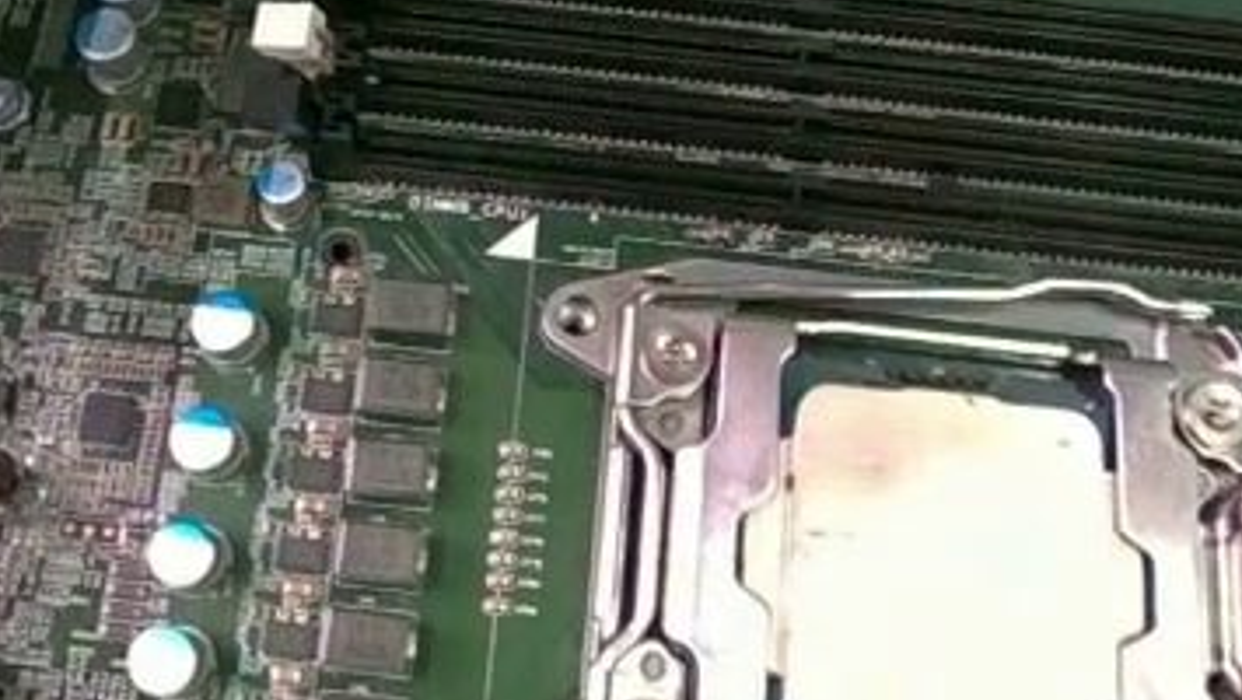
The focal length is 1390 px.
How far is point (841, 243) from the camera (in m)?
0.188
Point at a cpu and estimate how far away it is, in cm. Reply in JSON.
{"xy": [942, 575], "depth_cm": 16.7}
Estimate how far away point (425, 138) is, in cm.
18.9
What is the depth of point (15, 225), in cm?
18.8
